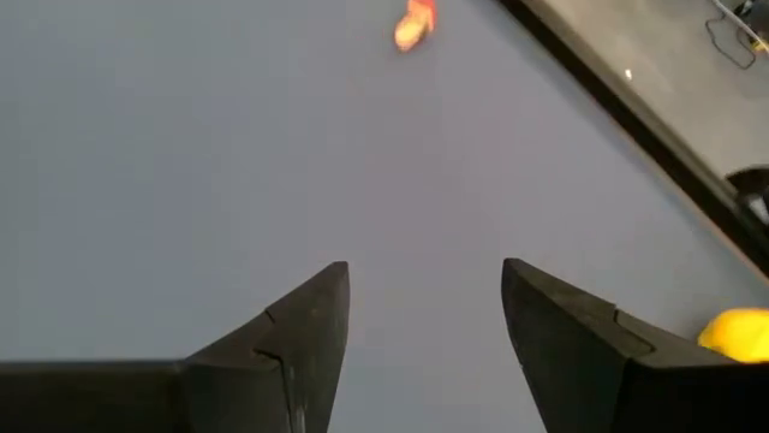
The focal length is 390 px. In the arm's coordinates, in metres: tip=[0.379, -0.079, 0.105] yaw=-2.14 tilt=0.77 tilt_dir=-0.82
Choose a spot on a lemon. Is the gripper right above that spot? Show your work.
Lemon: pixel (734, 331)
Where the gripper would land: (355, 325)
Gap right in the image ~ 0.234 m
Gap up in the image ~ 0.000 m
Image right, in the arm's axes = (cos(yaw), sin(yaw)) = (cos(-2.14), sin(-2.14)) = (-0.539, -0.842)
Image up, in the arm's axes = (-sin(yaw), cos(yaw)) = (0.842, -0.539)
Move = gap right * image right + gap up * image up = 0.234 * (-0.539, -0.842) + 0.000 * (0.842, -0.539) = (-0.126, -0.197) m
Target = tip + move = (0.379, -0.079) + (-0.126, -0.197) = (0.253, -0.276) m
Distance to move = sqrt((-0.126)**2 + (-0.197)**2) = 0.234 m
Lined up (within 0.02 m)? 0.234 >= 0.02, so no
